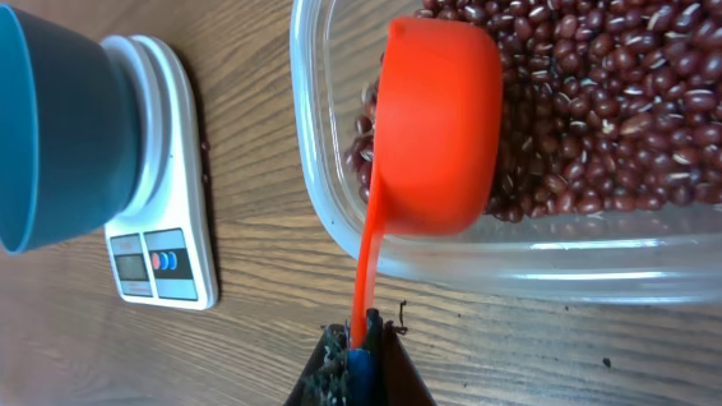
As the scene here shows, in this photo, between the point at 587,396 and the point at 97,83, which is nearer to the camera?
the point at 587,396

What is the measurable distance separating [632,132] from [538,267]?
0.194 feet

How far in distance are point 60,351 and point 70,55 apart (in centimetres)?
49.1

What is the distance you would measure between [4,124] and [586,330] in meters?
0.435

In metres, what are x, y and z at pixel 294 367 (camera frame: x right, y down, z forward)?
(-0.042, 0.103, 0.263)

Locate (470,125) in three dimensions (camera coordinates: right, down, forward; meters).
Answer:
(0.027, -0.019, 0.100)

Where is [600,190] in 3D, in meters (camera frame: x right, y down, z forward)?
(0.076, -0.004, 0.129)

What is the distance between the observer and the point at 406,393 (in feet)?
0.206

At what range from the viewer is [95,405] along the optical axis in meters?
0.501

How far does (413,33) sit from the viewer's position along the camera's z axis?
10.7 cm

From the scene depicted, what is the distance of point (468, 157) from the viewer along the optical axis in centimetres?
10.1

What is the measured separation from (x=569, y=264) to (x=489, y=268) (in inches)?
0.73

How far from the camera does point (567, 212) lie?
134 millimetres

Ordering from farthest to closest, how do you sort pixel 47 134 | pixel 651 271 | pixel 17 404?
1. pixel 17 404
2. pixel 47 134
3. pixel 651 271

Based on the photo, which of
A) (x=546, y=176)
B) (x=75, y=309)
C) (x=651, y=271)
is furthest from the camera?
(x=75, y=309)

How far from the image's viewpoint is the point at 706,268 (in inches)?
3.03

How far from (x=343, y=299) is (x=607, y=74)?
166mm

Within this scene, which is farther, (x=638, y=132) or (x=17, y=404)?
(x=17, y=404)

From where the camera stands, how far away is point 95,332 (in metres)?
0.489

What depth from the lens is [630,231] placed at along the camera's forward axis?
0.403 feet

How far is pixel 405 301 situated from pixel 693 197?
12.9 centimetres

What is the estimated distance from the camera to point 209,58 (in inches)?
12.10

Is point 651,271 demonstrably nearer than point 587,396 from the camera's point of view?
Yes
